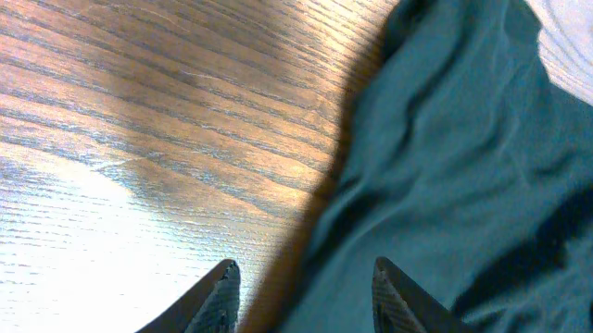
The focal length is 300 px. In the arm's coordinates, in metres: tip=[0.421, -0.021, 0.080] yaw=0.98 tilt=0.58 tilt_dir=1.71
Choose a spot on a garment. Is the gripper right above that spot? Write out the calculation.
Garment: pixel (463, 176)
Where the gripper would land: (230, 212)
Gap right in the image ≈ 0.200 m
Gap up in the image ≈ 0.014 m
Image right, in the arm's axes = (cos(yaw), sin(yaw)) = (cos(0.98), sin(0.98)) = (0.557, 0.830)
Image up, in the arm's axes = (-sin(yaw), cos(yaw)) = (-0.830, 0.557)
Move = gap right × image right + gap up × image up = 0.200 × (0.557, 0.830) + 0.014 × (-0.830, 0.557) = (0.100, 0.174) m
Goal = tip + move = (0.421, -0.021) + (0.100, 0.174) = (0.521, 0.153) m
Length of the move = √(0.100² + 0.174²) = 0.201 m
Lined up (within 0.02 m)? 0.201 ≥ 0.02, so no
